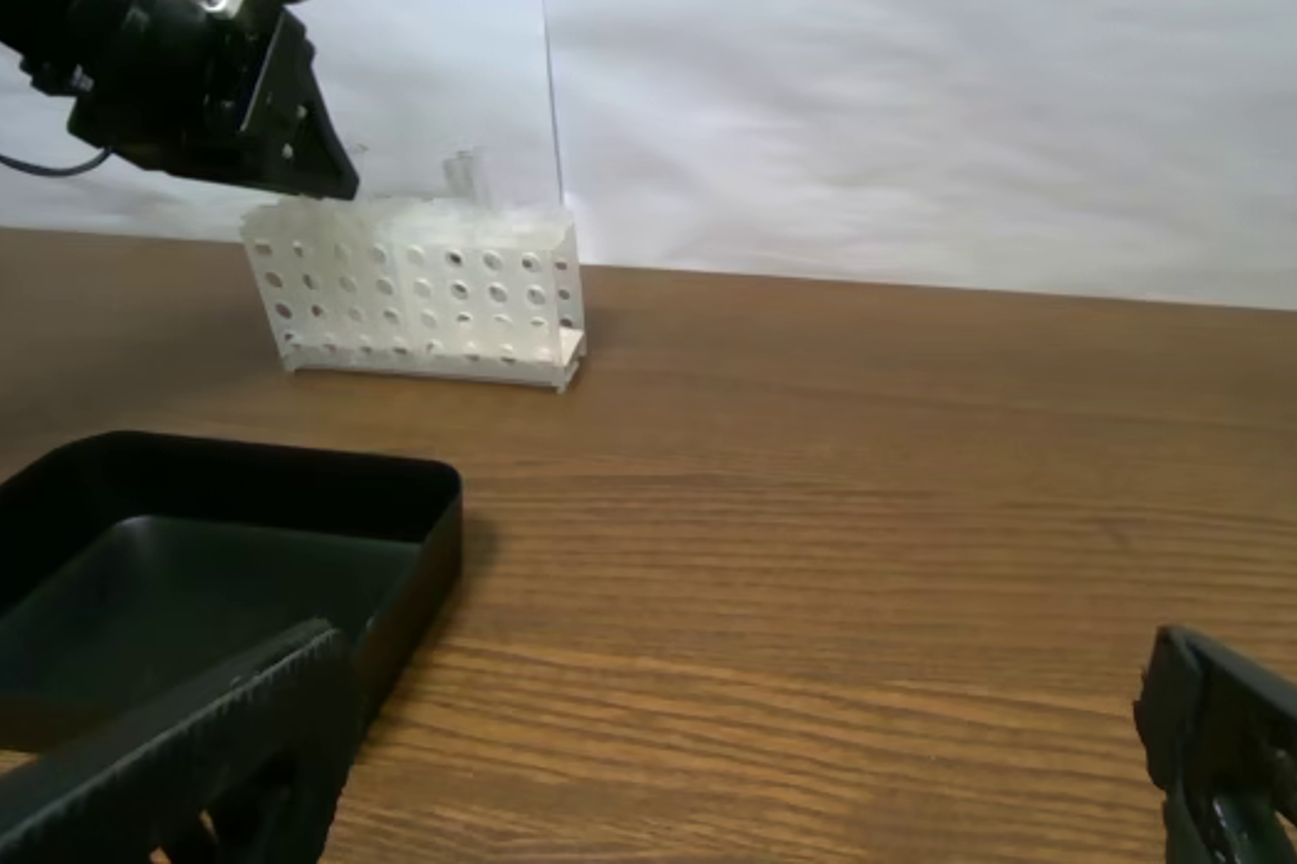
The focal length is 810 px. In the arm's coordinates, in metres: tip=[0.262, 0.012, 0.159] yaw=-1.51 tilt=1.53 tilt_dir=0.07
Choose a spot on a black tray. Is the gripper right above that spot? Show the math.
Black tray: at (159, 545)
Where the gripper would land: below the picture
Error right in the picture: about -0.263 m
Error up in the picture: about 0.204 m
Picture right, in the arm's axes = (cos(yaw), sin(yaw)) = (cos(-1.51), sin(-1.51)) = (0.061, -0.998)
Picture up, in the arm's axes = (-sin(yaw), cos(yaw)) = (0.998, 0.061)
Move = error right * picture right + error up * picture up = -0.263 * (0.061, -0.998) + 0.204 * (0.998, 0.061) = (0.188, 0.275) m
Goal = tip + move = (0.262, 0.012) + (0.188, 0.275) = (0.450, 0.287) m
Length of the move = sqrt(0.188^2 + 0.275^2) = 0.333 m
Lined up (within 0.02 m)? 0.333 >= 0.02, so no
